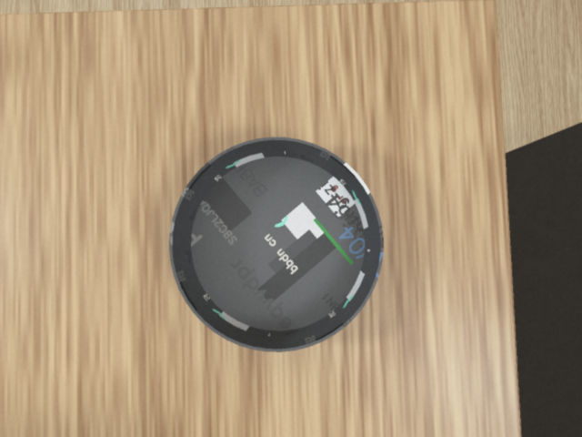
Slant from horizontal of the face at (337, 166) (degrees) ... 82
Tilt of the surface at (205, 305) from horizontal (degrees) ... 79
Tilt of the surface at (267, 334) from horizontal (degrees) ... 76
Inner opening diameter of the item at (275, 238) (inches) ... 5.3
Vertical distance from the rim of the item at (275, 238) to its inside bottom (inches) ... 1.2
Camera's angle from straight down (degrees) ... 3
